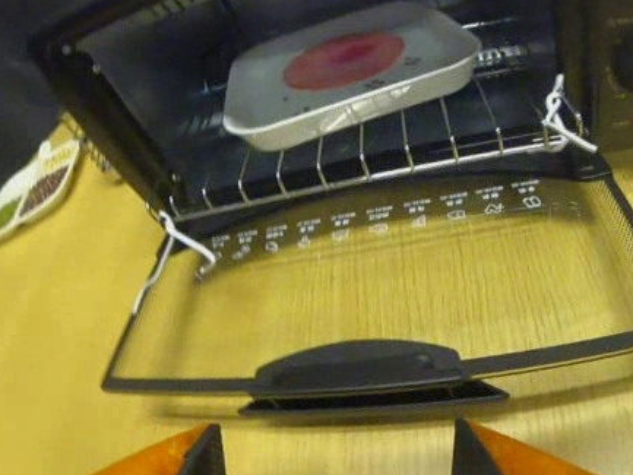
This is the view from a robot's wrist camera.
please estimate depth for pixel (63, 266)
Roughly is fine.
38 centimeters.

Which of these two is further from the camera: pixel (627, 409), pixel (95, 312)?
Pixel (95, 312).

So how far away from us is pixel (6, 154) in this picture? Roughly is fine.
79 centimeters.

